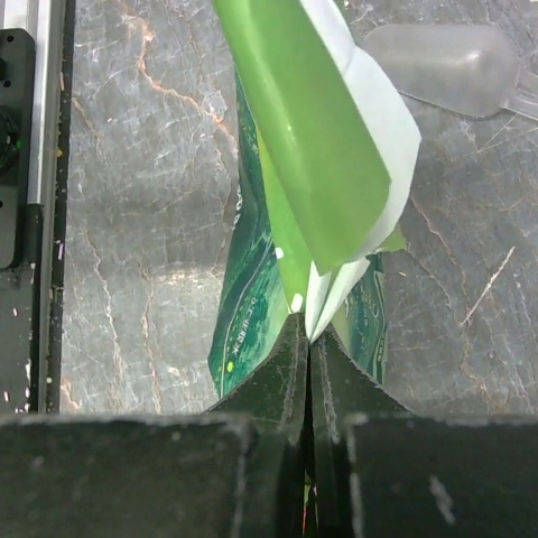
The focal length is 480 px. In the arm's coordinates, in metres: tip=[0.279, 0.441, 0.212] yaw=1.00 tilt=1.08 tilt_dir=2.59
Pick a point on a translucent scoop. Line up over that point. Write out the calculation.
Translucent scoop: pixel (452, 66)
Going straight down, the gripper lands at: (322, 350)
Gap right in the picture ≈ 0.096 m
Gap up in the picture ≈ 0.199 m
Picture right, in the arm's axes = (cos(yaw), sin(yaw)) = (cos(1.00), sin(1.00)) = (0.540, 0.841)
Picture up, in the arm's axes = (-sin(yaw), cos(yaw)) = (-0.841, 0.540)
Move = gap right · picture right + gap up · picture up = 0.096 · (0.540, 0.841) + 0.199 · (-0.841, 0.540) = (-0.116, 0.188) m
New position = tip + move = (0.279, 0.441) + (-0.116, 0.188) = (0.163, 0.629) m
Distance to move = √((-0.116)² + 0.188²) = 0.221 m
Already lined up (within 0.02 m)? 0.221 ≥ 0.02, so no
